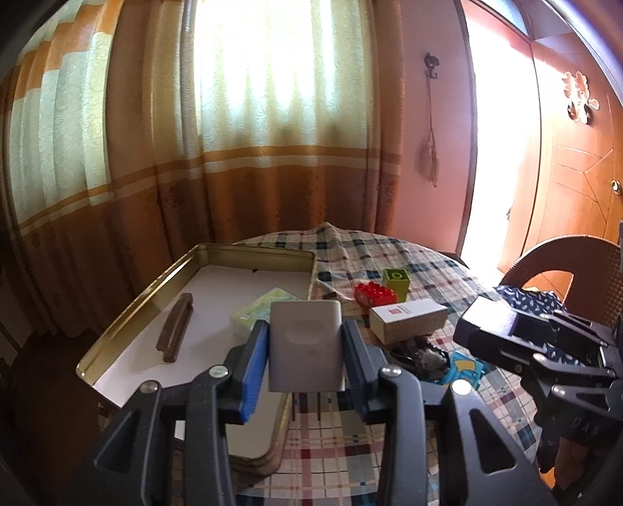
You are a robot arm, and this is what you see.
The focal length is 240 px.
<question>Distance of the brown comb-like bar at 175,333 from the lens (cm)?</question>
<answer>22.3cm</answer>
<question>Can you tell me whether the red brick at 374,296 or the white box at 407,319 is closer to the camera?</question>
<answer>the white box</answer>
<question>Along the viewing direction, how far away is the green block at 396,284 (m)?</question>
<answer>0.292m</answer>
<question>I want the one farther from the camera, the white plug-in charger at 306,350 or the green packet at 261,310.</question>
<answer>the green packet</answer>
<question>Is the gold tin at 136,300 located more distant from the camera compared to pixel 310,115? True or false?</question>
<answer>false</answer>
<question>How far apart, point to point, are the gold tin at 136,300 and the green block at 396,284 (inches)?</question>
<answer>12.6in</answer>
